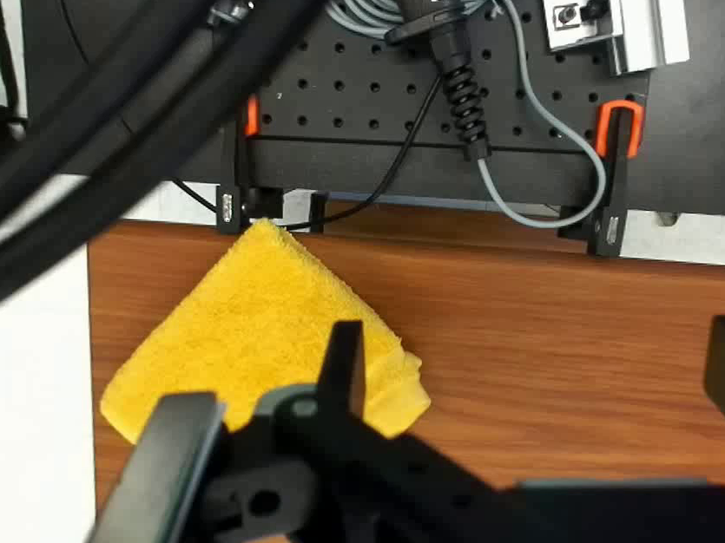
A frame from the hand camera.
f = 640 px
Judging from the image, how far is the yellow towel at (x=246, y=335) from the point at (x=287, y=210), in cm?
approximately 11.1 centimeters
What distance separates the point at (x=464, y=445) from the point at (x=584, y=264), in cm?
approximately 15.2 centimeters
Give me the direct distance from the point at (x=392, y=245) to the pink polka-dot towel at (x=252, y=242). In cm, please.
can't see any pink polka-dot towel
